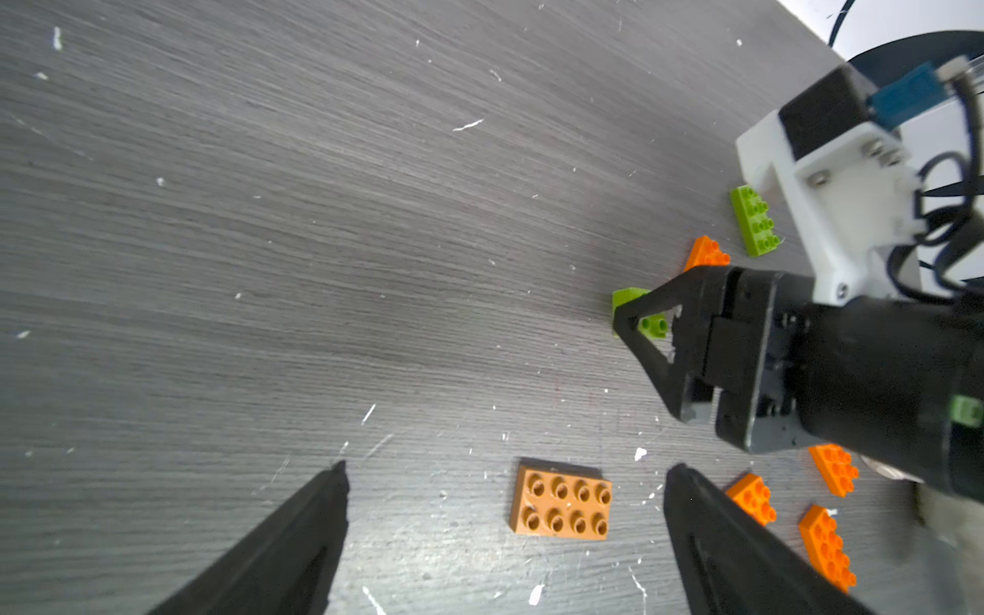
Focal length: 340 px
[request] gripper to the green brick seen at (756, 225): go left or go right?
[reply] right
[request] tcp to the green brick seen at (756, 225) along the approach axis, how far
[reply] roughly 25.4 cm
